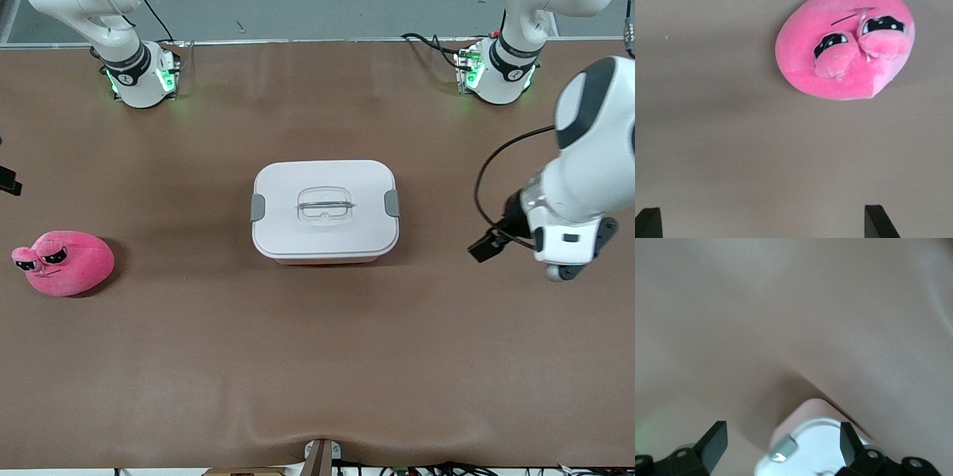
**left or right for the toy at x=846, y=46
a. right
b. left**
a

**In the camera on the hand, the toy at x=846, y=46 is how much up or down from the gripper center line?
a. 7.9 centimeters down
b. 7.9 centimeters up**
b

**What advance is still needed to bring the fingertips level with the toy at x=846, y=46?
a. 20.8 centimeters
b. 43.5 centimeters
c. 190.4 centimeters
d. 91.0 centimeters**
a

